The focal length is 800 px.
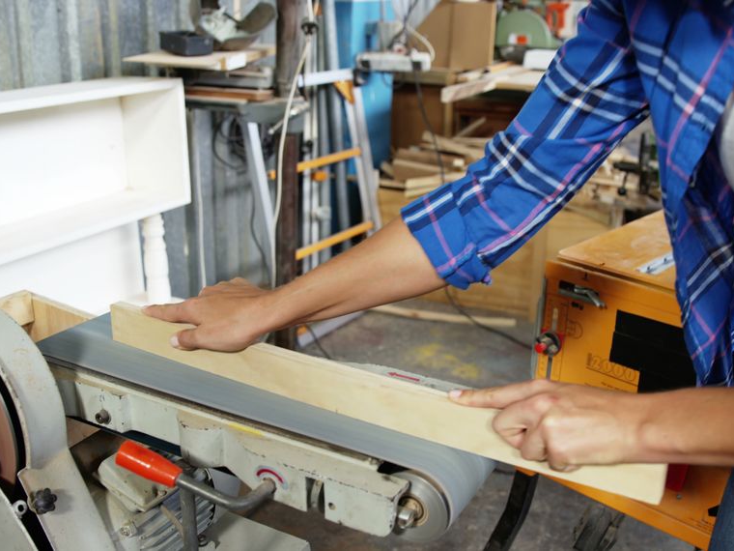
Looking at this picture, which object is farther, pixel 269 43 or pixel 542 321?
pixel 269 43

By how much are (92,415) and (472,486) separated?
534mm

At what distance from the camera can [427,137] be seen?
3.83 m

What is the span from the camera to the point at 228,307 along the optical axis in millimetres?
1099

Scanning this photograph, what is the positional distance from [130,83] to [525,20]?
2.44 m

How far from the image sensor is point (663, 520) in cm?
155

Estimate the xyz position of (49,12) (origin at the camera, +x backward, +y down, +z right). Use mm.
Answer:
(-2172, -708, -853)

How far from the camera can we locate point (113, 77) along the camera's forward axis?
2391 millimetres

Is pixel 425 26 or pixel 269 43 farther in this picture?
pixel 425 26

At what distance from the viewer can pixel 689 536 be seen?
153cm

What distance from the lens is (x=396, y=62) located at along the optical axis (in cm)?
324

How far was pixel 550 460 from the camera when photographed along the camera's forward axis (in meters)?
0.78

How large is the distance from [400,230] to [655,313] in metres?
0.67

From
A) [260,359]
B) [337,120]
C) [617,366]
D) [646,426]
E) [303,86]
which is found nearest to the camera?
[646,426]

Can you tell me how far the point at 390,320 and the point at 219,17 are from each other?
5.05 feet

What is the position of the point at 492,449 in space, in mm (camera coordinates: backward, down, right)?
(-872, 192, 138)

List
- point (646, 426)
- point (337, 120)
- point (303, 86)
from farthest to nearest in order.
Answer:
point (337, 120)
point (303, 86)
point (646, 426)

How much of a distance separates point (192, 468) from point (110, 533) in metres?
0.19

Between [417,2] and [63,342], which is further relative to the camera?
[417,2]

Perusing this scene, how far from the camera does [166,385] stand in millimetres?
1082

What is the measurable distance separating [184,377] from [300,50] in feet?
5.47

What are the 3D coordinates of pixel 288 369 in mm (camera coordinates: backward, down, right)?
(-1048, 124, -103)

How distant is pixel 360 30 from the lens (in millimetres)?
3390
